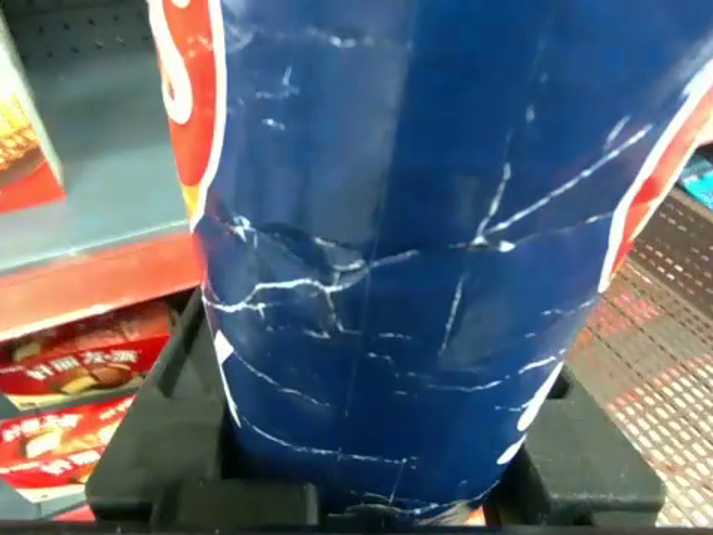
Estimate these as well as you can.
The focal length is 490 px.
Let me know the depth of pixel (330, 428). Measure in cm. 6 centimetres
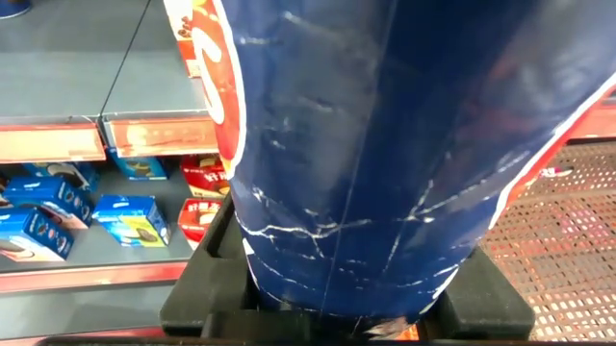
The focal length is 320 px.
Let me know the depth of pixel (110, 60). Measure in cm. 38 centimetres
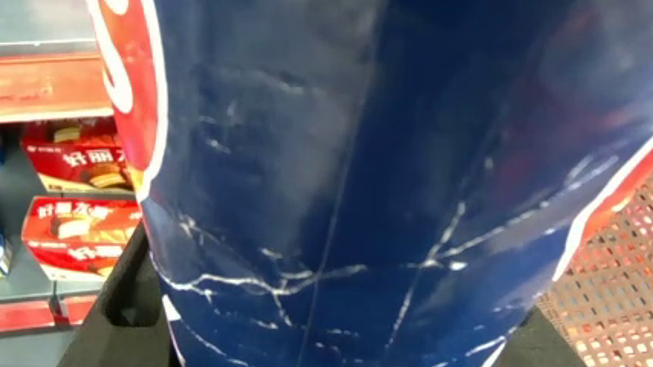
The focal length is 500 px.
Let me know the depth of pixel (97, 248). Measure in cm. 53 centimetres
